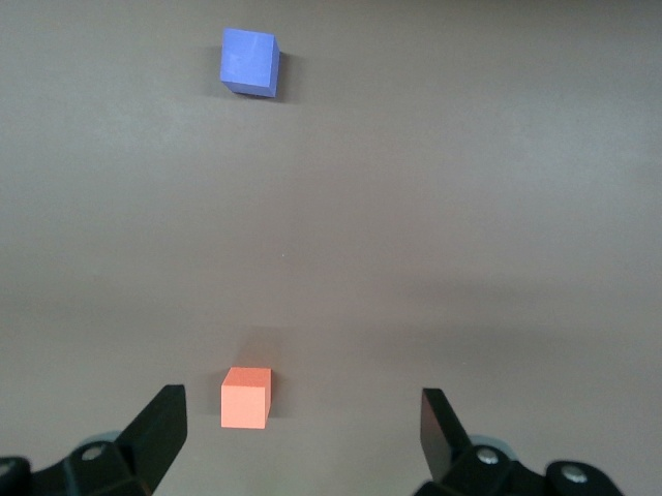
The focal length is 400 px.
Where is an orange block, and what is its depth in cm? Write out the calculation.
Position in the image: (246, 386)
Edges: (245, 368), (245, 427)
Apparent size = 427 − 368 = 59 px
Real size ≈ 8.1 cm
Depth = focal length × real size / apparent size = 400 × 8.1 / 59 = 54.9 cm
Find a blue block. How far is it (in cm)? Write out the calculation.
Position in the image: (251, 54)
Edges: (222, 59), (277, 65)
Apparent size = √((277 − 222)² + (65 − 59)²) = 55 px
Real size ≈ 6.6 cm
Depth = focal length × real size / apparent size = 400 × 6.6 / 55 = 48.0 cm
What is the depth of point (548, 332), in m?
0.60
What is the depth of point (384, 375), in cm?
60.8
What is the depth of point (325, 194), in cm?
55.8
